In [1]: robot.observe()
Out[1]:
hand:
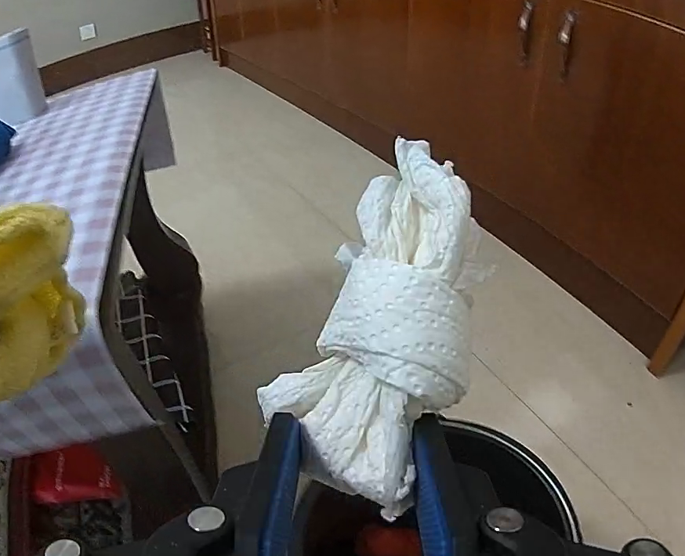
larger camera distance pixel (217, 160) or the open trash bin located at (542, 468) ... pixel (217, 160)
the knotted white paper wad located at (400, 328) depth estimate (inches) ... 4.5
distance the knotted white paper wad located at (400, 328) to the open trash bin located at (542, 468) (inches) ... 13.1
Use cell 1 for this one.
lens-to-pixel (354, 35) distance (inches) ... 46.1
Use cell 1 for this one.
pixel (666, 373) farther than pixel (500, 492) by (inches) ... 11.9
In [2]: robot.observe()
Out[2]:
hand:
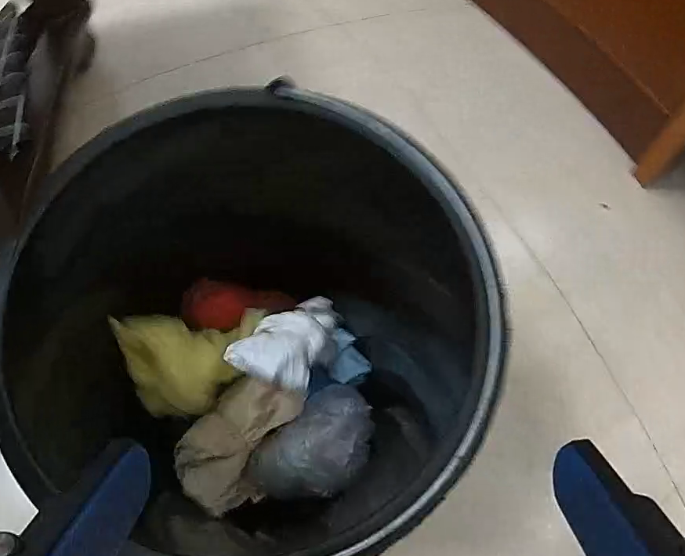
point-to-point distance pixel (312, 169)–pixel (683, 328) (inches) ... 19.4
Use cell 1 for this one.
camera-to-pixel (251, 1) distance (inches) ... 65.1
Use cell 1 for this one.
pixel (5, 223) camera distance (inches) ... 4.3
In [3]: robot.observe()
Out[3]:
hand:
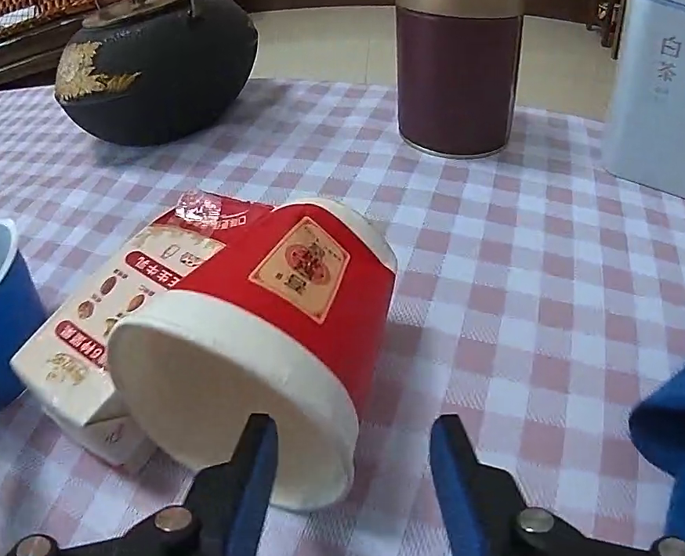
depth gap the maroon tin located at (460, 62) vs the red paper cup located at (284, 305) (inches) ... 4.4
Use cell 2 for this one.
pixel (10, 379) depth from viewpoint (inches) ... 6.8
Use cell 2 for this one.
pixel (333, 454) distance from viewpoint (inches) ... 11.5
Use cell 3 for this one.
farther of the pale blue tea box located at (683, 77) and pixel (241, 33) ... pixel (241, 33)
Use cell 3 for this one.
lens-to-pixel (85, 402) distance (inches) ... 4.9
